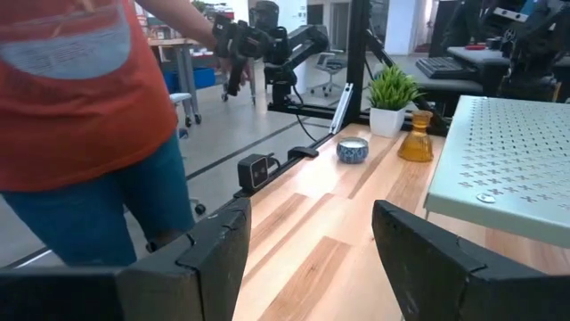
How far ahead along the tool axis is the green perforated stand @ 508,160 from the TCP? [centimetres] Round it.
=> 11 centimeters
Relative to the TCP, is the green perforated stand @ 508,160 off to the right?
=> yep
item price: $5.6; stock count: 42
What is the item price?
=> The item price is $5.6.
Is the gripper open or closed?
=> The gripper is open.
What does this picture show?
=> A robot gripper's view of a wooden tabletop with a potted plant, a small patterned bowl, an amber vase and a perforated stand, with a person in a red shirt and robot arms nearby.
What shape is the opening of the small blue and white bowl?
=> It is round.
